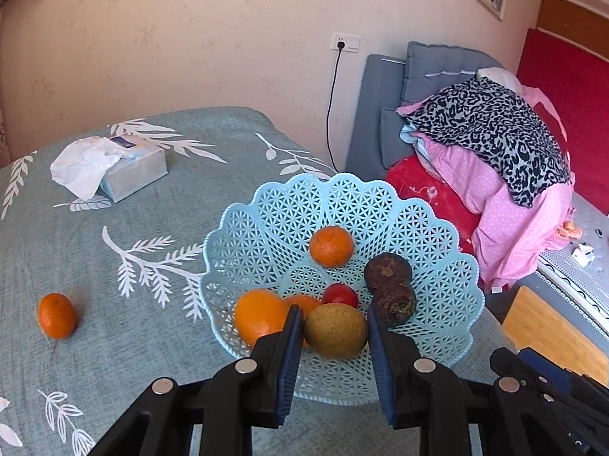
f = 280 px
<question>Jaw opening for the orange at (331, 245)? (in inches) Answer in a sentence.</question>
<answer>That'd be about 1.5 inches.</answer>
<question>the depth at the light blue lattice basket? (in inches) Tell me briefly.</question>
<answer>Approximately 9.6 inches.</answer>
